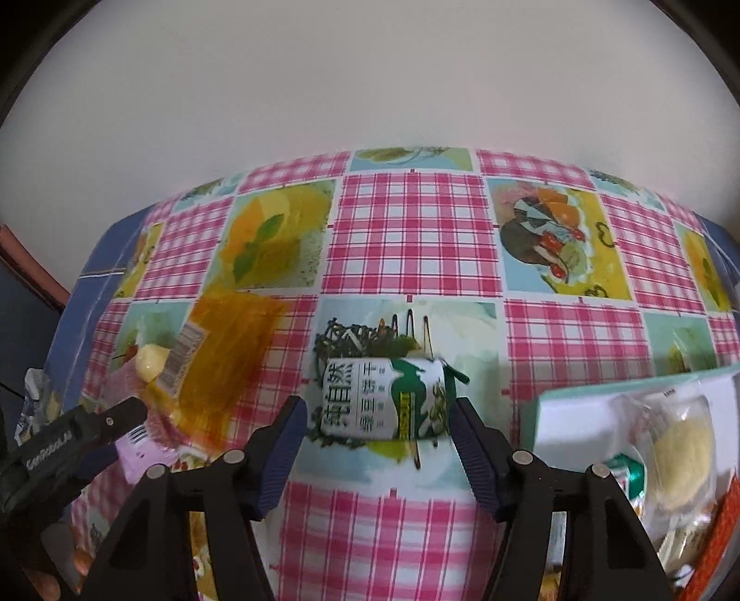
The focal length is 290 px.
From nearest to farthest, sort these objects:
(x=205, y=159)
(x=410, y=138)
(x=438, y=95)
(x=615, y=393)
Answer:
(x=615, y=393)
(x=438, y=95)
(x=410, y=138)
(x=205, y=159)

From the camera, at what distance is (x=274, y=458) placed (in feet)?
0.25

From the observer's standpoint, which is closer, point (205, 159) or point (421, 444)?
point (421, 444)

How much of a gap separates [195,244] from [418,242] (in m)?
0.22

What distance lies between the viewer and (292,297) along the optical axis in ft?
0.63

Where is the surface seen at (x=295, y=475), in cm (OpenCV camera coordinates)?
(-4.5, 8.4, 14.0)

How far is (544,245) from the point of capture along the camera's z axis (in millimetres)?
178

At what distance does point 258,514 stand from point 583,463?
16.0 centimetres

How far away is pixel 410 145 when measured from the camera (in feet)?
0.78

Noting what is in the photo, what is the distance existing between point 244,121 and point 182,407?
282 millimetres

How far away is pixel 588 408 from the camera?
0.12 meters

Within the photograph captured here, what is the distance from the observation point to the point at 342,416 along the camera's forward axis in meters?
0.13

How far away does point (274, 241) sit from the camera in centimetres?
21.8

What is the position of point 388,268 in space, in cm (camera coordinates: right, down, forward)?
(0.9, -3.9, 18.9)

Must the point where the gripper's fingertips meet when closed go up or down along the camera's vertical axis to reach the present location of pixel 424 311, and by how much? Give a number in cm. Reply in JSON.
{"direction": "up", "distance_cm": 4.5}

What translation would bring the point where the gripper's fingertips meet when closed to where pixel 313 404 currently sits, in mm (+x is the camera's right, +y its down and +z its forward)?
(-37, 9, 28)

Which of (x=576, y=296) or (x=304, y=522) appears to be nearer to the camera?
(x=304, y=522)

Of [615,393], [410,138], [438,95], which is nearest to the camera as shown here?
[615,393]

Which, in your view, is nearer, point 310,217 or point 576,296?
point 576,296

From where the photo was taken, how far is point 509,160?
21.4 cm

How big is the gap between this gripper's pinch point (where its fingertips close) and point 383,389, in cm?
0.7

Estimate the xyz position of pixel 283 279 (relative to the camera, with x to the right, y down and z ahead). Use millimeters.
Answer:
(-68, -34, 201)

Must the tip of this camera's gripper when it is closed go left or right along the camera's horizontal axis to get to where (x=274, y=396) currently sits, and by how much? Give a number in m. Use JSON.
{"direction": "left", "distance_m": 0.063}

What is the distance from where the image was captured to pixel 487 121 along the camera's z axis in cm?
20.0

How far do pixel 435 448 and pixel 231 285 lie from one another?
19.2 centimetres

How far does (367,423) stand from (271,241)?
170mm

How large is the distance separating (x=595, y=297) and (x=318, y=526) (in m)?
0.23
